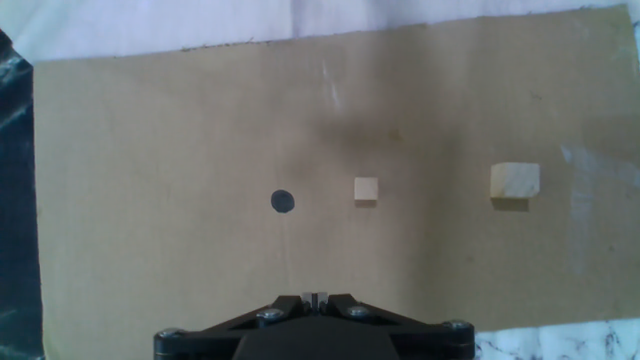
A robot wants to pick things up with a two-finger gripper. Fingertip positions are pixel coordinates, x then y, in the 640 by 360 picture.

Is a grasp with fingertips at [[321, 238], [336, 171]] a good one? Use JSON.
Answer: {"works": false, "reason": "misses"}

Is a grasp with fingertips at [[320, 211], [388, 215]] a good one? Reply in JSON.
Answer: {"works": false, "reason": "misses"}

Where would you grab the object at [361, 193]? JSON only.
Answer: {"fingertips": [[344, 188], [387, 189]]}

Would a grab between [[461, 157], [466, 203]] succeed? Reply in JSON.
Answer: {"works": false, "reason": "misses"}

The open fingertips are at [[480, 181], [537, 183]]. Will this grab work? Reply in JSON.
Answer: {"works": true}

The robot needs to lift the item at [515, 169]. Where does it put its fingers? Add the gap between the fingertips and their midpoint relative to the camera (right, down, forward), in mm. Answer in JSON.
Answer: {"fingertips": [[507, 158], [513, 204]], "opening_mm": 43, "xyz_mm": [171, 5, 415]}

